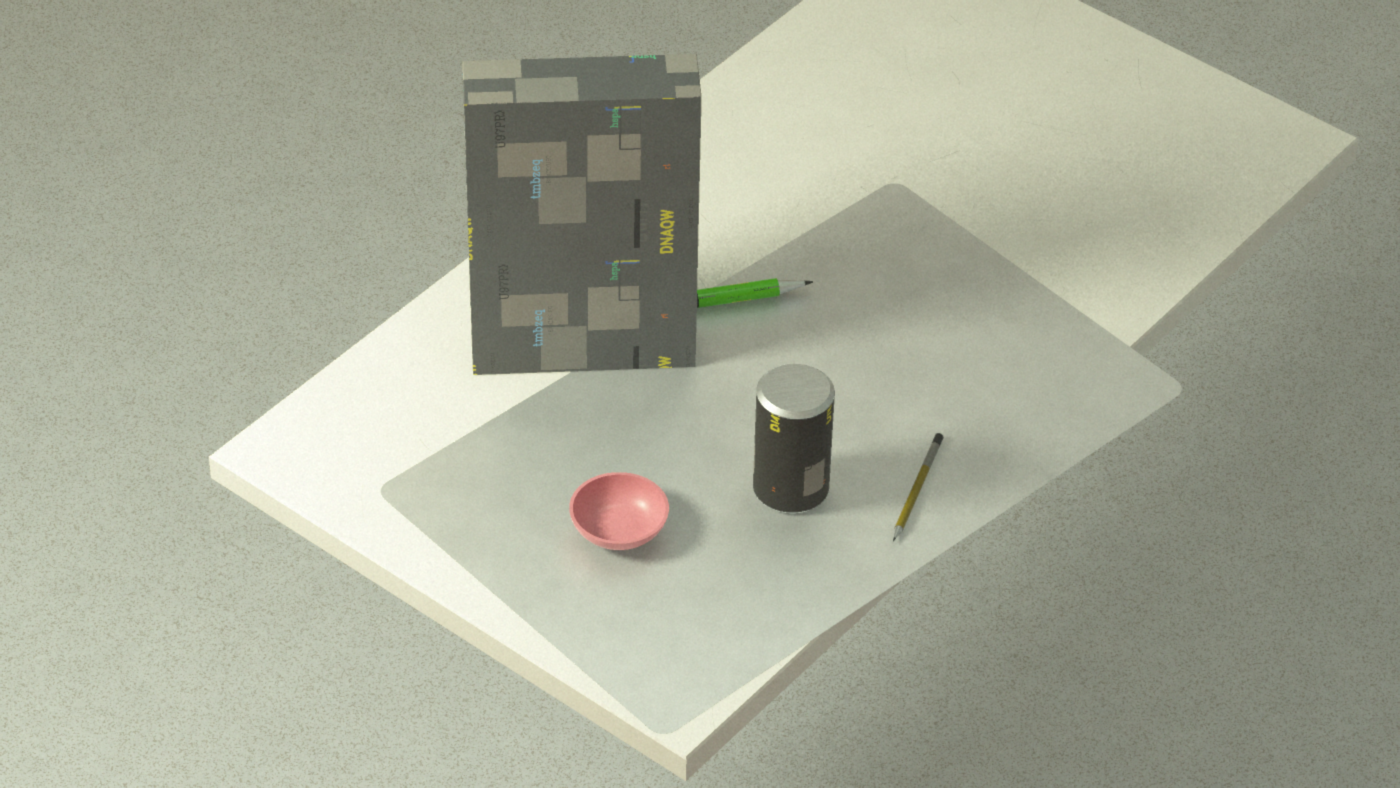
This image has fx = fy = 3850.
- Which is at a greater distance from the camera, the point at [219, 504] or the marker seen at [746, 291]?
- the point at [219, 504]
- What's the camera's distance to the bowl seen at [619, 510] (cm)? Round it.
- 330 centimeters
- Could you check if the box seen at [582, 212] is closer to the camera than 500 centimeters? Yes or no?
- yes
- If you measured from the camera, would the point at [1040, 666] or the pen seen at [918, 484] be closer?
- the pen seen at [918, 484]
